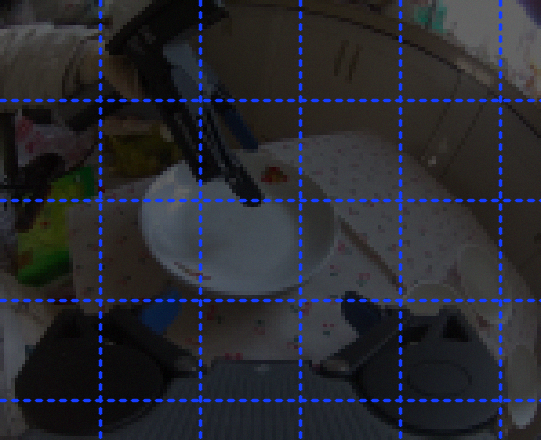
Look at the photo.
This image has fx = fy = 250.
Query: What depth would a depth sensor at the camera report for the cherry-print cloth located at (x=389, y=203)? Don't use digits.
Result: Three hundred thirty-four millimetres
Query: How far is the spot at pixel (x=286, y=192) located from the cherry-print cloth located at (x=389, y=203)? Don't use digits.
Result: One hundred seventy-eight millimetres
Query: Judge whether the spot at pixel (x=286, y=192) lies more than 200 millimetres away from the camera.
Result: Yes
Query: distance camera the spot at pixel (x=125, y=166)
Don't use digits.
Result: One thousand thirteen millimetres
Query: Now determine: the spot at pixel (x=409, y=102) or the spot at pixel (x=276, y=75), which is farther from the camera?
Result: The spot at pixel (x=276, y=75)
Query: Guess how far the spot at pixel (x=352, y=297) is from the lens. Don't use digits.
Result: One hundred twenty-two millimetres
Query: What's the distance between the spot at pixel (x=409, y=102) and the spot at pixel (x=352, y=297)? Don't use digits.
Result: Seven hundred twenty-four millimetres
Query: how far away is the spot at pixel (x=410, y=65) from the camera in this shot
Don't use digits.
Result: Five hundred seven millimetres
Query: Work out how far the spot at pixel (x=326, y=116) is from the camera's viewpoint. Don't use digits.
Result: Eight hundred sixty-two millimetres
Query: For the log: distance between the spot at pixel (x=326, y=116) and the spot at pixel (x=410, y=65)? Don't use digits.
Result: Three hundred ninety-eight millimetres
